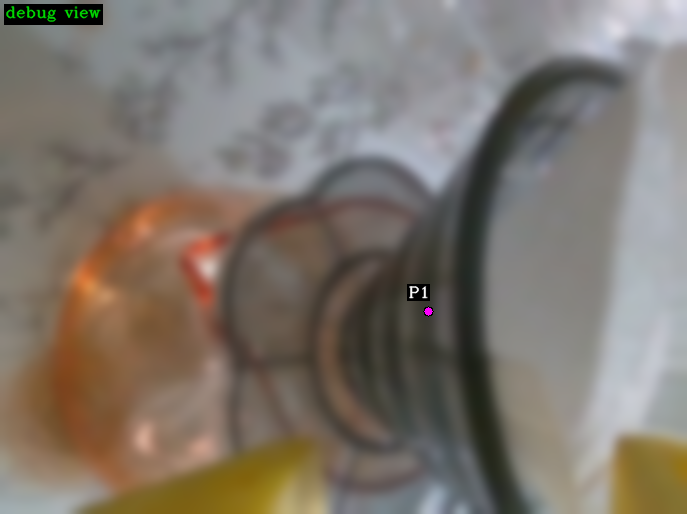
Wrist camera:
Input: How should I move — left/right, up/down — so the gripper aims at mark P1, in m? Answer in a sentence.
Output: The sideways and vertical offset from the gripper's axis to mark P1 is 0.006 m to the left and 0.005 m up.
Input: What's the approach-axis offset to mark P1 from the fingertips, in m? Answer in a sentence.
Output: Depth-wise, along the approach, mark P1 lies in front of the fingers by 0.027 m.
